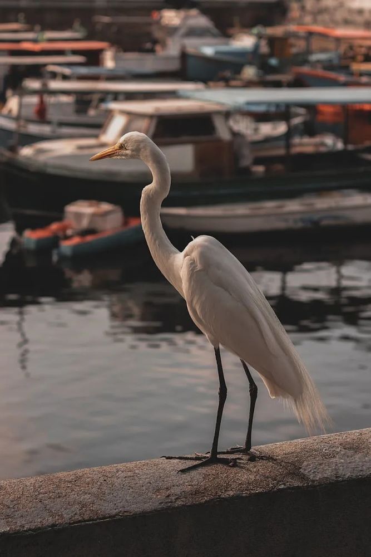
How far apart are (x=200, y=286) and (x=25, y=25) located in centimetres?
4345

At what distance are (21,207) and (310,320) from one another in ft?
23.0

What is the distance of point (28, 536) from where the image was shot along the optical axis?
3111 millimetres

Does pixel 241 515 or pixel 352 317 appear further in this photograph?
pixel 352 317

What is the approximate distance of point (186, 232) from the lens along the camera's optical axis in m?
16.8

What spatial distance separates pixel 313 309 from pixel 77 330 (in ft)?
11.0

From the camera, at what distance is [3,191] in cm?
2153

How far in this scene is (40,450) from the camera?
888 cm

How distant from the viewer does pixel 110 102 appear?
18.3 metres

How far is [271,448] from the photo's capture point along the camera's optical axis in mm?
4008

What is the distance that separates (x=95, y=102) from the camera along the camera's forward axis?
23.9m

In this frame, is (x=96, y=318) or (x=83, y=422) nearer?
(x=83, y=422)

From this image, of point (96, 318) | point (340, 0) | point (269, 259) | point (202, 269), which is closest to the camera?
point (202, 269)

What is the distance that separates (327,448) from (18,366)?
25.7 feet

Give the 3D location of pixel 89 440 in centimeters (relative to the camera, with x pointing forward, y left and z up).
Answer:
(913, 92, -154)

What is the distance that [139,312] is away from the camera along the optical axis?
43.9 feet

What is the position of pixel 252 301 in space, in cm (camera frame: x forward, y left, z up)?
(423, -29, -10)

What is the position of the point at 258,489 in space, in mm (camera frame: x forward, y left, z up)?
(3396, -258, -748)

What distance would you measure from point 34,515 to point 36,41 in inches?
1402

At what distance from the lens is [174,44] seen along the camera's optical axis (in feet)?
131

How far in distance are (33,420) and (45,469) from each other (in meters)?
1.14

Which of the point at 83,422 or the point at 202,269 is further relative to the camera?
the point at 83,422

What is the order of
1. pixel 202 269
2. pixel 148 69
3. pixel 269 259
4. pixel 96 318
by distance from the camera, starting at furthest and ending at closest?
pixel 148 69
pixel 269 259
pixel 96 318
pixel 202 269
